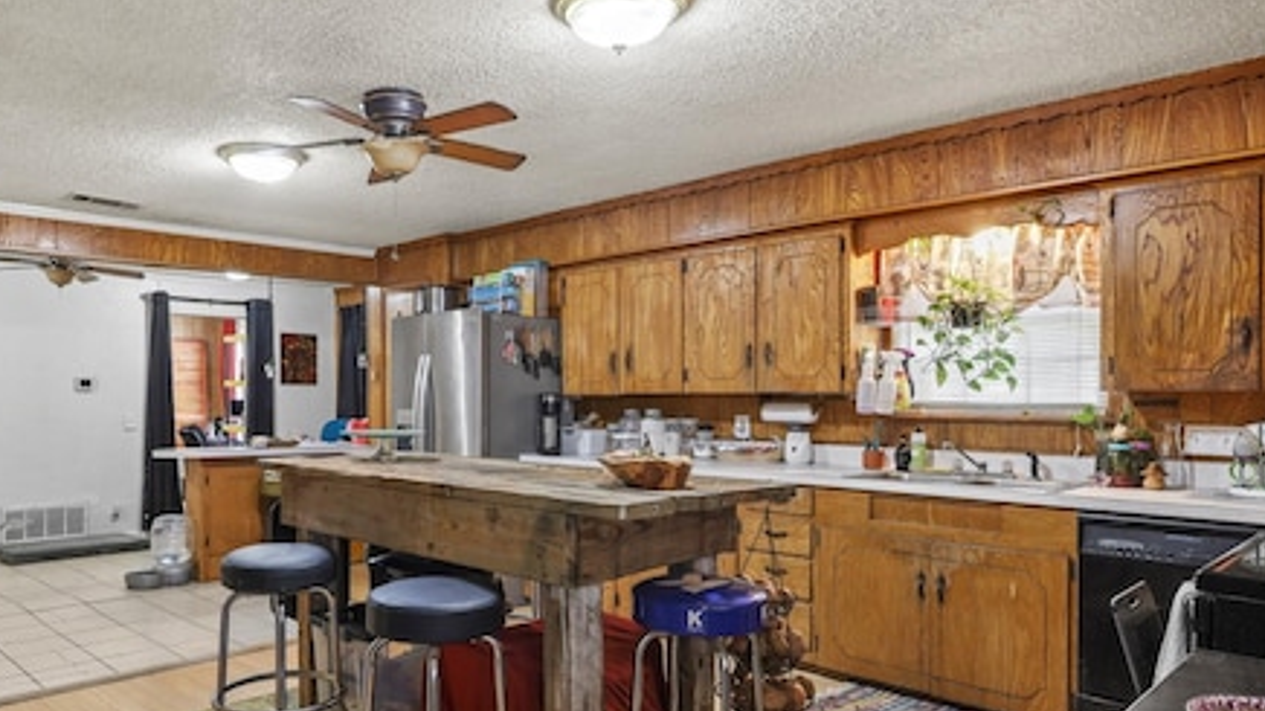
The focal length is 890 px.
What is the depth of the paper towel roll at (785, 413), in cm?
485.9
